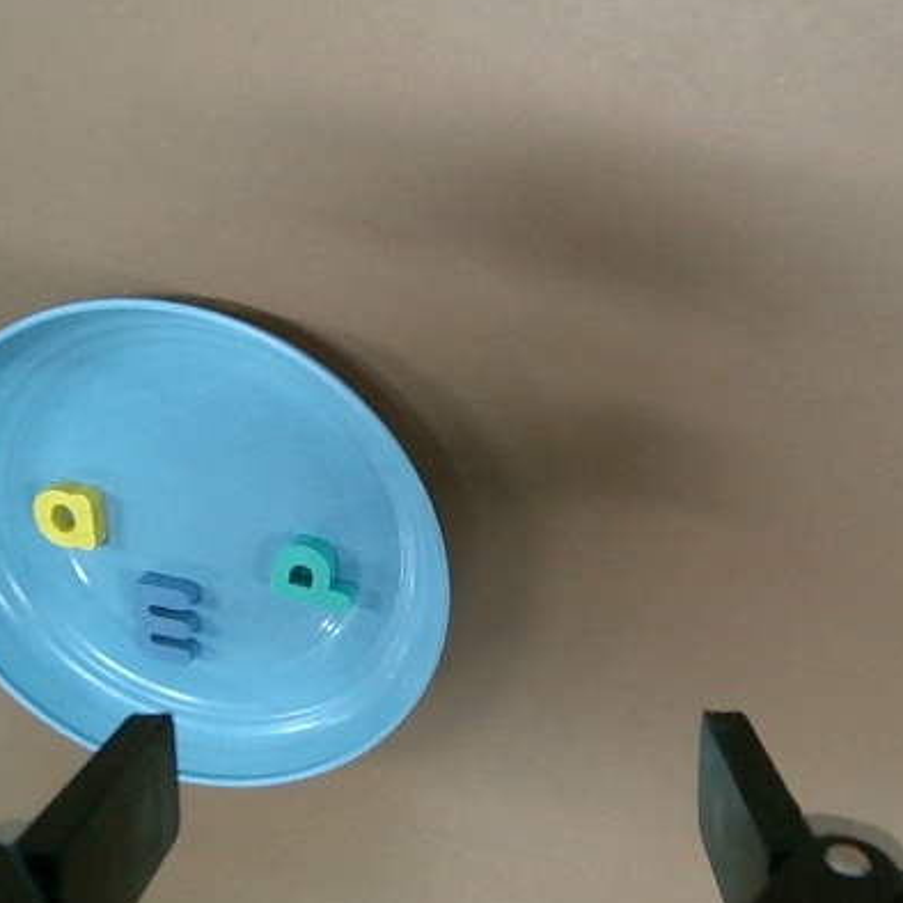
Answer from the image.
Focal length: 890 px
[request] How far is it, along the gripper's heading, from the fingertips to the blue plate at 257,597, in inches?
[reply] About 6.7 inches along the axis.
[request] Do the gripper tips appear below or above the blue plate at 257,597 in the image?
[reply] The gripper tips appear below the blue plate at 257,597 in the image.
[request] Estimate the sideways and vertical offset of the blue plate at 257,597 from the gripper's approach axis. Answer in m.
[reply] The gripper should go 0.081 meters left and 0.029 meters down.
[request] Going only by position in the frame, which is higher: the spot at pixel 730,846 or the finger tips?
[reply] The finger tips are higher in the frame.
